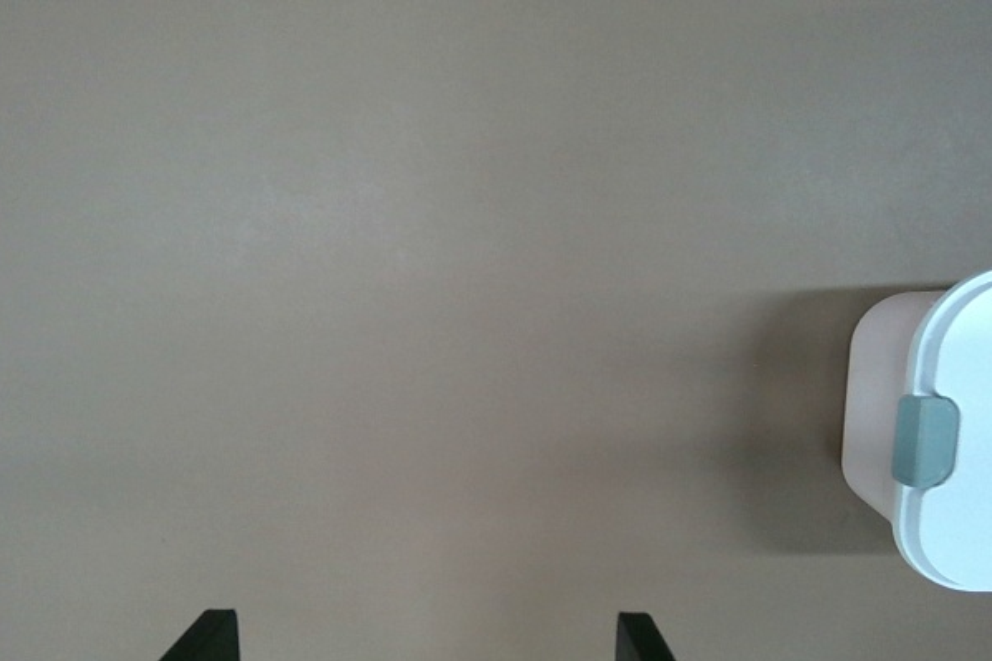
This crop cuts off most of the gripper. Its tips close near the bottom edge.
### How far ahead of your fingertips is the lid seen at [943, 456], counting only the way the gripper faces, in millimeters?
280

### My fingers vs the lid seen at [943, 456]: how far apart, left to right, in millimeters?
341 to the right

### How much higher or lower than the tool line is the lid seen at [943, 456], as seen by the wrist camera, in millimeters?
2 up

